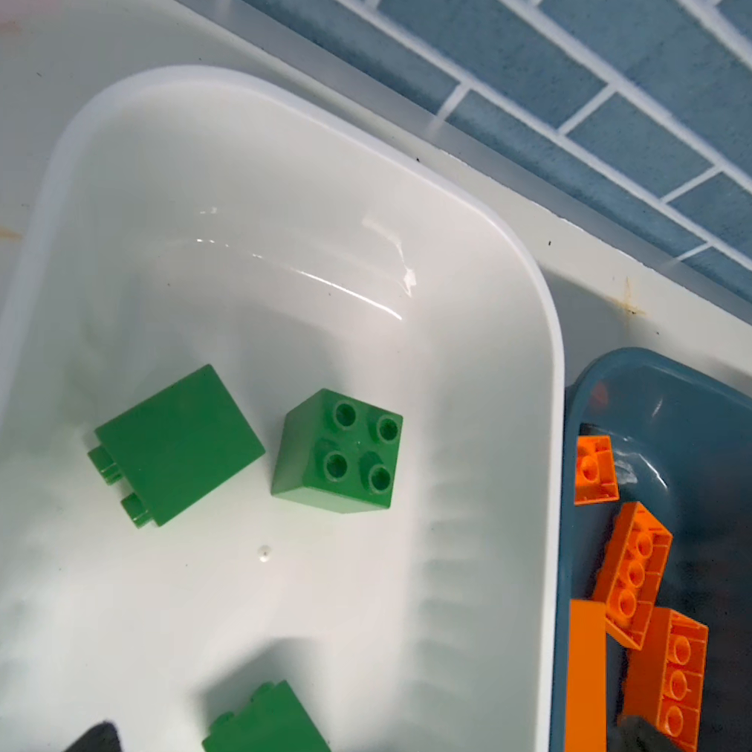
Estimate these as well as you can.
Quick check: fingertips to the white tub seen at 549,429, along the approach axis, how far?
around 9.7 centimeters
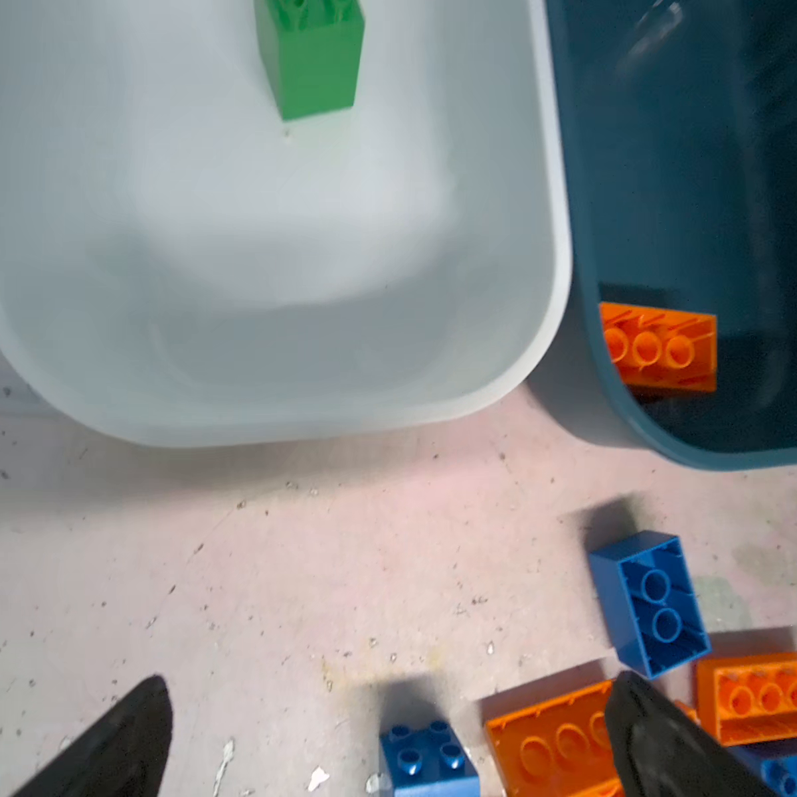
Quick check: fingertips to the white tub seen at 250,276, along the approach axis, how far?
around 13.2 centimeters
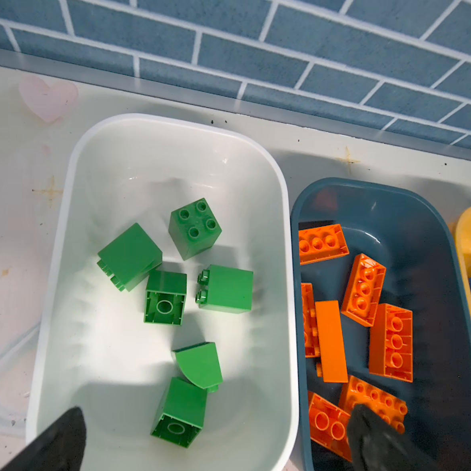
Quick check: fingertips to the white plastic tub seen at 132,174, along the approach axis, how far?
around 19.7 centimeters
